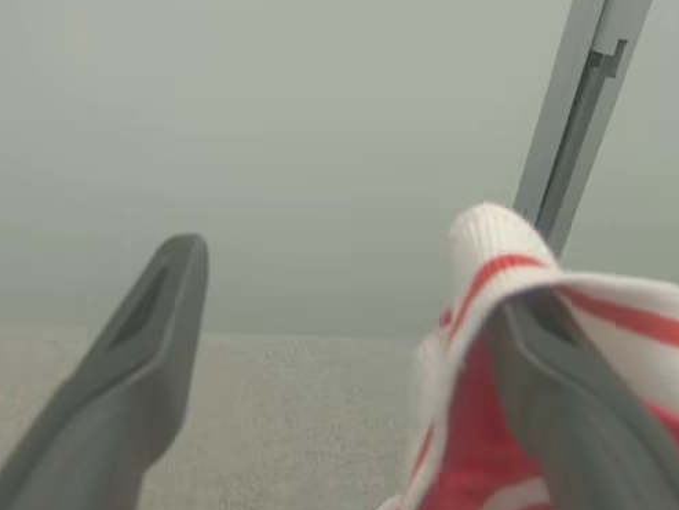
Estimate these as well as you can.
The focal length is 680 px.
1. What's farther from the viewpoint: point 157,375 or point 77,226?
point 77,226
2. How much further from the camera does point 587,0 appear to be than point 163,305? Spell it out.
forty-seven centimetres
3. Am I right that point 168,4 is closer to the camera than point 532,141, or not? Write 1 for yes and 0 for no.
1
4. Between point 587,0 and point 157,375, what's the distance? Spell it out.
fifty-eight centimetres
